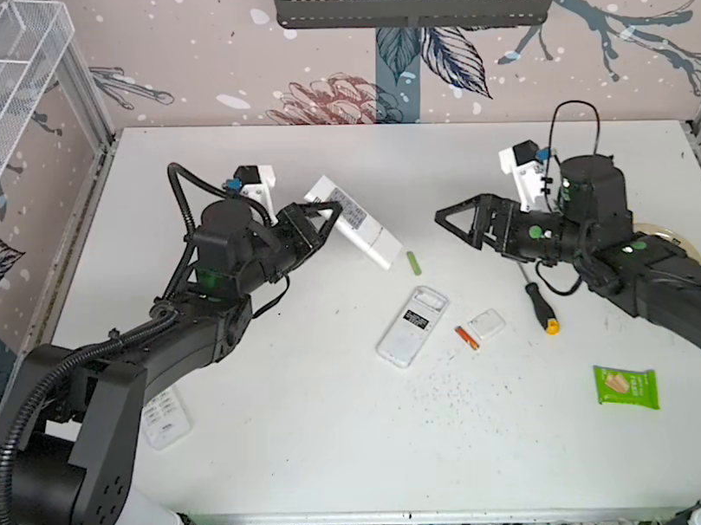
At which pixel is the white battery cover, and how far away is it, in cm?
(488, 322), 96.0 cm
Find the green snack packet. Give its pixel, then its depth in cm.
(613, 386), 88.9 cm
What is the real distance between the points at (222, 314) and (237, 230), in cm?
9.1
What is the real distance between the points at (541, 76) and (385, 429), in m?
0.698
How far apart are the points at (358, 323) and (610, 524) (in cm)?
42.7
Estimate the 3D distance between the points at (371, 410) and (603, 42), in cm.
75.3
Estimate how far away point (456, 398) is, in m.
0.892
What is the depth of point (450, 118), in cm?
125.3
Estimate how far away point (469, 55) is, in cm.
115.4
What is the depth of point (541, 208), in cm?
77.4
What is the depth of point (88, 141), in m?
1.240
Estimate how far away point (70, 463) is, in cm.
45.0
